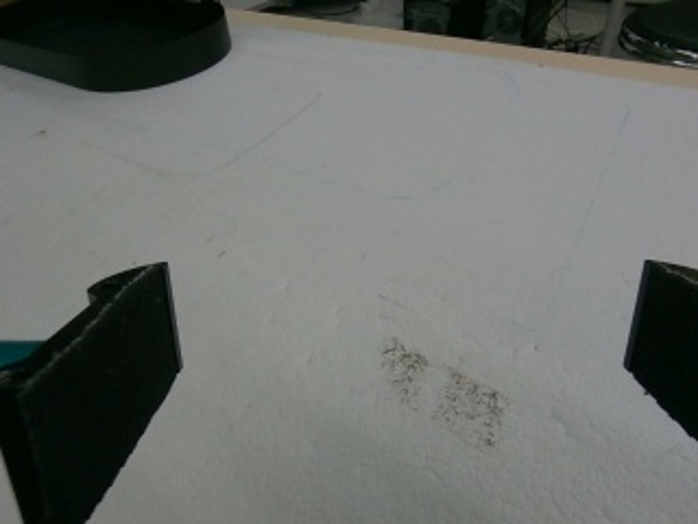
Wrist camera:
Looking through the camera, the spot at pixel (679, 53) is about 83 centimetres away.
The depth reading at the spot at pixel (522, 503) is 14 centimetres.
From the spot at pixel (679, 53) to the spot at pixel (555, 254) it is 87 centimetres.
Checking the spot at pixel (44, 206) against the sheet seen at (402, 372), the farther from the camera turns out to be the spot at pixel (44, 206).
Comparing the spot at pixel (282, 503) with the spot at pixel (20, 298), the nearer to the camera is the spot at pixel (282, 503).
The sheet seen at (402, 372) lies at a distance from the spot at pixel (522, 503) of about 6 centimetres.
